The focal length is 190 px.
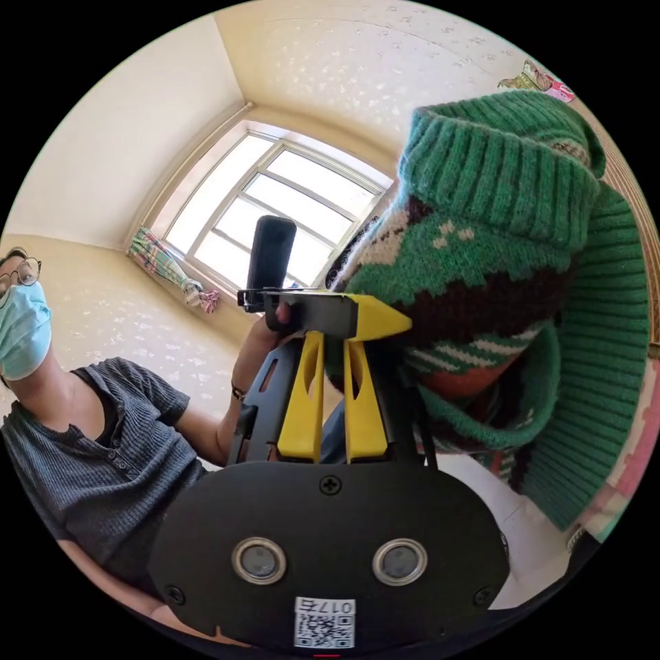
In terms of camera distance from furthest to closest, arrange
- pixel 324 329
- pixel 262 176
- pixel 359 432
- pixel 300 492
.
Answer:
pixel 262 176 > pixel 324 329 > pixel 359 432 > pixel 300 492

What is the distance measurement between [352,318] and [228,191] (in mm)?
2706

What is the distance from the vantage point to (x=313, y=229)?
200.4 cm

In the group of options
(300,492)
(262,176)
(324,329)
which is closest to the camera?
(300,492)

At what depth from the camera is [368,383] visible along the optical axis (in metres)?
0.08

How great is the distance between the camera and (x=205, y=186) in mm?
1663

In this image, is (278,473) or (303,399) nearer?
(278,473)

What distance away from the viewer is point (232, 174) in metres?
1.69

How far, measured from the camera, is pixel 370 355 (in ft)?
0.32

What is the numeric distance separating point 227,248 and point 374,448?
2.43 m

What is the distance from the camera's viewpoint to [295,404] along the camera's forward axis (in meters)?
0.07

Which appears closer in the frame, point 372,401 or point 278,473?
point 278,473

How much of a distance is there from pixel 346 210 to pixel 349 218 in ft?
0.35

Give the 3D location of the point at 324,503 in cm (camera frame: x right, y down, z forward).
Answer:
(-0.2, 4.4, 4.0)

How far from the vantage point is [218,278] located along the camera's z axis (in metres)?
1.90

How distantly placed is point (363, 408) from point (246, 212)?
253.2cm

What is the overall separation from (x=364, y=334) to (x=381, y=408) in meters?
0.03

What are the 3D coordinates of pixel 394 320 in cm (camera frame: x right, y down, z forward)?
(2.8, -0.8, 8.2)

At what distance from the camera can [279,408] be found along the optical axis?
0.07m

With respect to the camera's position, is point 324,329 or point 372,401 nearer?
point 372,401

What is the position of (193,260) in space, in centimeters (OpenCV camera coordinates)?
(-162.0, -90.6, 183.6)

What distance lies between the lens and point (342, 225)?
2029mm

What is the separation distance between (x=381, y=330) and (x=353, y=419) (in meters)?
0.04
